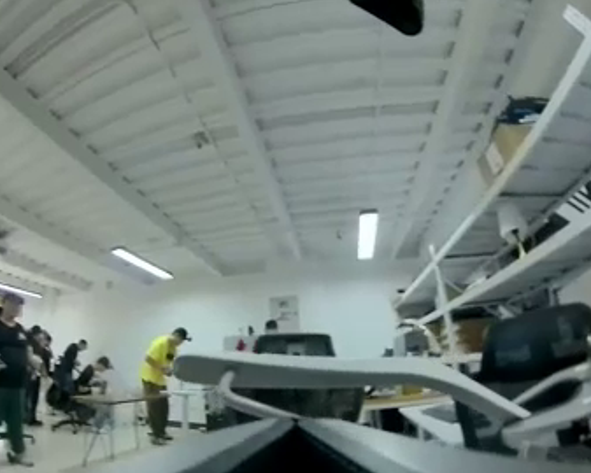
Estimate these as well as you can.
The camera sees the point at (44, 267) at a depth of 3590 mm.
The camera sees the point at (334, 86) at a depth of 1805 mm.
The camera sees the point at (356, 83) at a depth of 1778 mm.
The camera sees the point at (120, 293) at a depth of 4329 mm.
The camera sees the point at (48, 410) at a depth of 2583 mm.
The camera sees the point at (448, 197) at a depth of 2928 mm.
